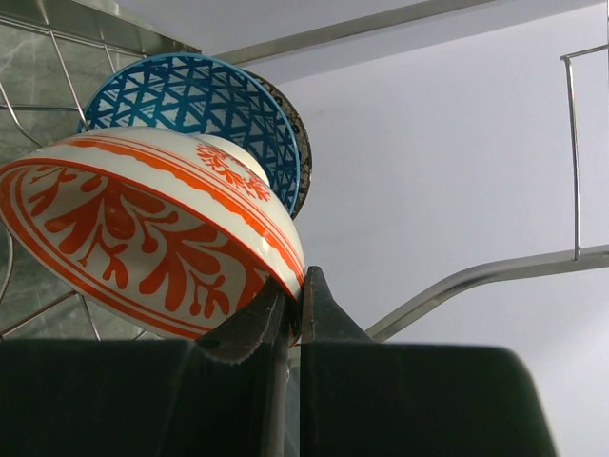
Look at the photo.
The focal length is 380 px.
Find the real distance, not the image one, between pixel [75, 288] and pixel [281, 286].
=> 106 millimeters
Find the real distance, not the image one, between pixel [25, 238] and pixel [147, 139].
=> 81 millimeters
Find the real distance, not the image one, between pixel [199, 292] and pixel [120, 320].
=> 120 millimeters
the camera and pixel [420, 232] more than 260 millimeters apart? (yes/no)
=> yes
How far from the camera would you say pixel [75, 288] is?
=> 161 millimeters
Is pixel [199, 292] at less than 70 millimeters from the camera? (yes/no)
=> no
